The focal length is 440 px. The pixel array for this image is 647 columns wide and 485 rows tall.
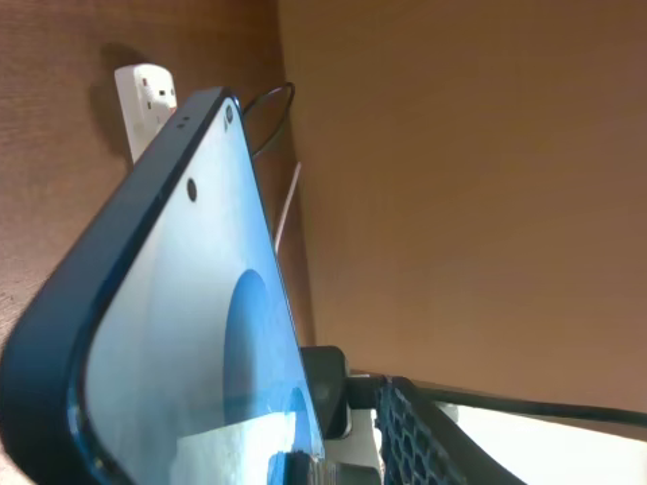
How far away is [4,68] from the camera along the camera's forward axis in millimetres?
314

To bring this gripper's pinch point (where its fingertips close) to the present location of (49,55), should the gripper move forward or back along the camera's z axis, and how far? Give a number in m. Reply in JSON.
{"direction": "forward", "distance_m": 0.253}

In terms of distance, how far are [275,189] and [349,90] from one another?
21.2 cm

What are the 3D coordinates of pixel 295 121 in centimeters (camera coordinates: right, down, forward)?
(-5.2, -22.3, 80.7)

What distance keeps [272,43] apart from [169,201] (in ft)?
2.389

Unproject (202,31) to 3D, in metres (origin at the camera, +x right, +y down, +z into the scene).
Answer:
(-0.152, -0.265, 0.543)

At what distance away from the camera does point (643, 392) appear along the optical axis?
740 millimetres

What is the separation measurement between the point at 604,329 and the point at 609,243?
14.8 centimetres

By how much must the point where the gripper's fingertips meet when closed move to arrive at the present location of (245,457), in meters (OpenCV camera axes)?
(-0.014, 0.018, 0.010)

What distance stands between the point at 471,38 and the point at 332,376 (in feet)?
2.046

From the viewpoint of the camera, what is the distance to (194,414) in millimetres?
82

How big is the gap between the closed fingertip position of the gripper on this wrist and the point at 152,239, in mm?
47

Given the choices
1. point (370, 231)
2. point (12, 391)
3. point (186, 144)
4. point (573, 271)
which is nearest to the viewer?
point (12, 391)

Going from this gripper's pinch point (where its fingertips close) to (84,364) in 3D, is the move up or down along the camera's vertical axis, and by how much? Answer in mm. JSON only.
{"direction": "up", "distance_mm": 19}

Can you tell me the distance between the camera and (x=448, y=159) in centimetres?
72.9

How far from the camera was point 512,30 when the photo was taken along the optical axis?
644 millimetres

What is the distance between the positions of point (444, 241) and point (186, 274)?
0.729 m

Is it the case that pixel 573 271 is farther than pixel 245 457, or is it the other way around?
pixel 573 271

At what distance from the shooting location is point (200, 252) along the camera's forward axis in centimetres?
9.4

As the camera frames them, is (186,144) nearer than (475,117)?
Yes

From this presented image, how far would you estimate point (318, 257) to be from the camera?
0.880m

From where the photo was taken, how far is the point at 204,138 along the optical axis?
104mm

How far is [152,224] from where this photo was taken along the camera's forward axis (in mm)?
75

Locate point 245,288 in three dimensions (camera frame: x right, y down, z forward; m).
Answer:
(-0.022, 0.013, 0.125)

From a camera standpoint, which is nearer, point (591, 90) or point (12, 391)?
point (12, 391)

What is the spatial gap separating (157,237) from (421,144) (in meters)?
0.709

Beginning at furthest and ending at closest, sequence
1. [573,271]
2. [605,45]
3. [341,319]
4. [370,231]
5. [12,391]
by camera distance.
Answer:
[341,319], [370,231], [573,271], [605,45], [12,391]
